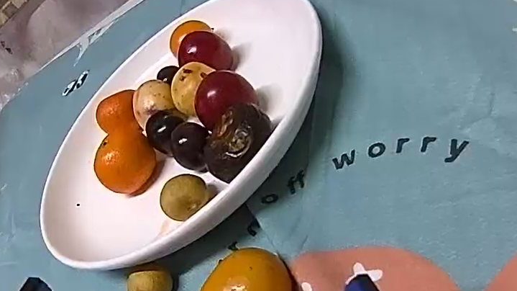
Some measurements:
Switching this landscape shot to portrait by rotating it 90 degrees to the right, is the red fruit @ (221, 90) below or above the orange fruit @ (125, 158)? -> Below.
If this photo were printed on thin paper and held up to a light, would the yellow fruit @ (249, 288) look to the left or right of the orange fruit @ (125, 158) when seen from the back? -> Left.
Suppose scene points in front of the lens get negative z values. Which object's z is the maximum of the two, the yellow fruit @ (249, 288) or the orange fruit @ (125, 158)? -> The yellow fruit.
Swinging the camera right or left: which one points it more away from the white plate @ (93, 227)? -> Right.
